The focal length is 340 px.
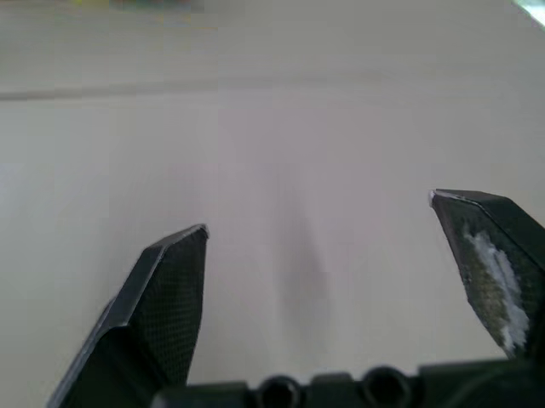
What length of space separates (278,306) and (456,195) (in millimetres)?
96

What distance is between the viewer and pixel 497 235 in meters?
0.069

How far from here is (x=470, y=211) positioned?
78mm

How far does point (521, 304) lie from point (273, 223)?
0.125m

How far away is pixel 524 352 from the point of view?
0.063m

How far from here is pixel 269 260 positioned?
0.550ft

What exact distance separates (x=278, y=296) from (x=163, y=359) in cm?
9.5

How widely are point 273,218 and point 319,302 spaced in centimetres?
5.0

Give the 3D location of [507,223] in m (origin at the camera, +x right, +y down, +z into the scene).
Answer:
(0.050, 0.004, 0.069)

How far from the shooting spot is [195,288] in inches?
3.51

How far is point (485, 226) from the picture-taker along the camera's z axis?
0.238ft

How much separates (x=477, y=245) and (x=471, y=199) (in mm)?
11

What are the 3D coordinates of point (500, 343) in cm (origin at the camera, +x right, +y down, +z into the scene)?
(4.8, 2.9, 6.9)

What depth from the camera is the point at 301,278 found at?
0.540 feet

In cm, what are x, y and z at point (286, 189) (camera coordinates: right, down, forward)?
(1.1, -0.8, 19.2)

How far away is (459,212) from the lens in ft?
0.272

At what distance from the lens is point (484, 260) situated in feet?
0.240

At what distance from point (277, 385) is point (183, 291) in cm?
3.3
